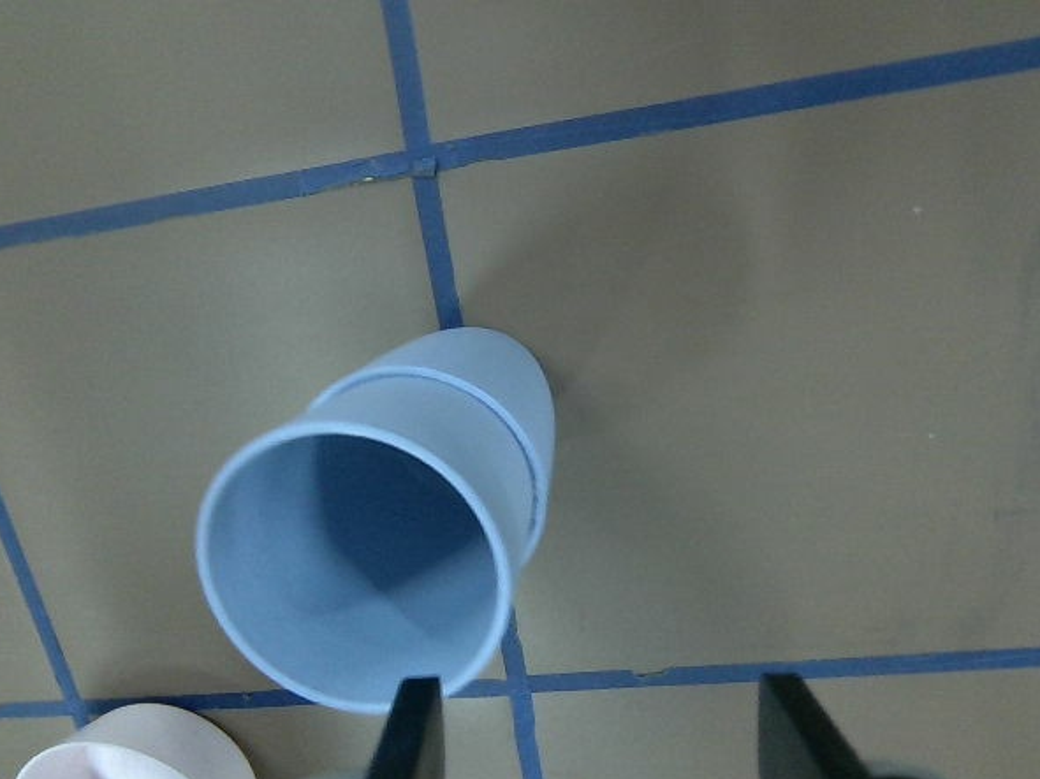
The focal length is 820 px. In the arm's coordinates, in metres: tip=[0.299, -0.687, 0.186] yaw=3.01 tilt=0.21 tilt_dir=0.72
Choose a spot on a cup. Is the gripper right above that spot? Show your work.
Cup: at (138, 774)
Going straight down, the gripper lands at: (632, 445)
Offset right in the picture: about -0.261 m
Offset up in the picture: about -0.190 m
Picture right, in the arm's axes = (cos(yaw), sin(yaw)) = (cos(3.01), sin(3.01)) = (-0.991, 0.131)
Picture up, in the arm's axes = (-sin(yaw), cos(yaw)) = (-0.131, -0.991)
Move = offset right * picture right + offset up * picture up = -0.261 * (-0.991, 0.131) + (-0.190) * (-0.131, -0.991) = (0.284, 0.154) m
New position = tip + move = (0.299, -0.687) + (0.284, 0.154) = (0.583, -0.533) m
Length of the move = sqrt(0.284^2 + 0.154^2) = 0.323 m
Lined up (within 0.02 m)? 0.323 >= 0.02, so no
